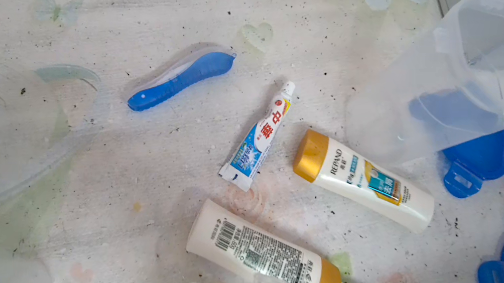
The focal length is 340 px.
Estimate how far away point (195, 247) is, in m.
0.246
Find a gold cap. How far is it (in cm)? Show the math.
Location: (312, 152)
Edges: (303, 177), (319, 133)
Size in the image = √((319 - 303)² + (177 - 133)²) = 47 px
True size ≈ 3.9 cm
Distance = focal length · true size / size in the image = 340 · 3.9 / 47 = 28.2 cm
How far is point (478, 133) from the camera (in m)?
0.222
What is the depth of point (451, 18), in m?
0.207
